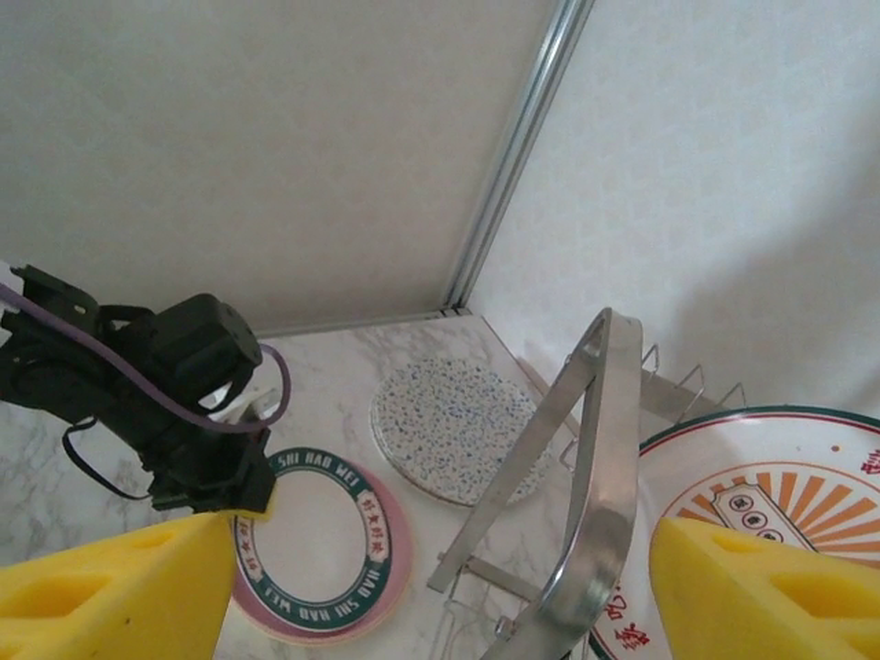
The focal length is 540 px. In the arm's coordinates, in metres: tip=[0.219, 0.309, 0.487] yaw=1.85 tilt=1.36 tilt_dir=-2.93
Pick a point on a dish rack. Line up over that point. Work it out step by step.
Dish rack: pixel (520, 619)
Where the gripper would land: below the picture
Gap right in the picture ~ 0.069 m
Gap up in the picture ~ 0.047 m
Picture right, in the arm's axes = (cos(yaw), sin(yaw)) = (cos(1.85), sin(1.85)) = (-0.276, 0.961)
Picture up, in the arm's axes = (-sin(yaw), cos(yaw)) = (-0.961, -0.276)
Move = gap right * picture right + gap up * picture up = 0.069 * (-0.276, 0.961) + 0.047 * (-0.961, -0.276) = (-0.064, 0.053) m
Target = tip + move = (0.219, 0.309) + (-0.064, 0.053) = (0.155, 0.362) m
Distance to move = sqrt((-0.064)**2 + 0.053**2) = 0.083 m
Lined up before moving (within 0.02 m)? 0.083 >= 0.02, so no
